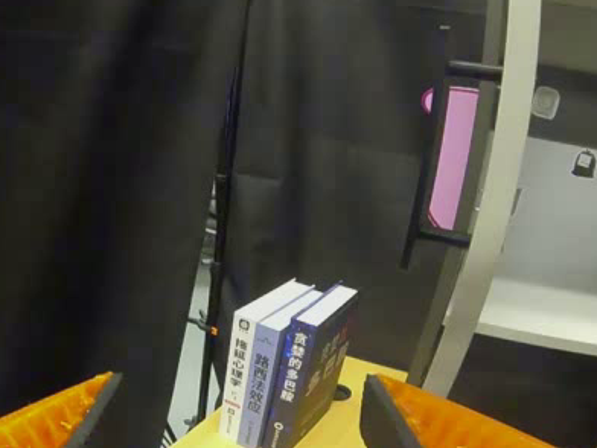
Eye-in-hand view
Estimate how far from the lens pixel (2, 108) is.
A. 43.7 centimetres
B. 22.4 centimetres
A
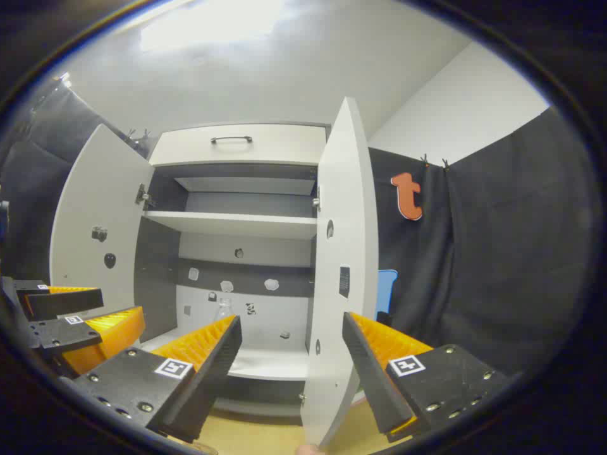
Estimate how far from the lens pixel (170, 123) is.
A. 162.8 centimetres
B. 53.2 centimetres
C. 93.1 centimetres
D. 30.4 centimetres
A
